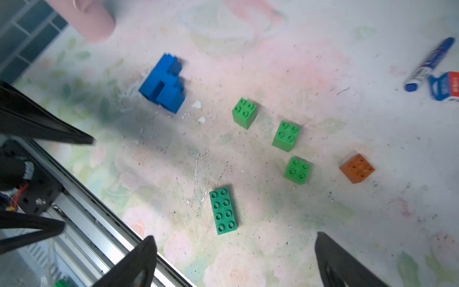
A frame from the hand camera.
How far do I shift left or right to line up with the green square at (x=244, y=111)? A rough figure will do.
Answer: Right: 0.02 m.
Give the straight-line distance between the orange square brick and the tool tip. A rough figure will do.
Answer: Approx. 0.25 m.
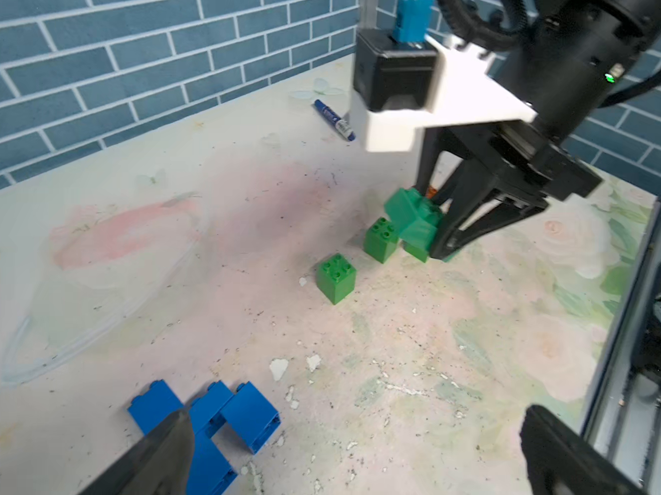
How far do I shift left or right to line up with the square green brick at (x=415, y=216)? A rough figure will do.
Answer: Right: 0.04 m.
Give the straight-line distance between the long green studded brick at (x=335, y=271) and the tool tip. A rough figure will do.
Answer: Approx. 0.27 m.
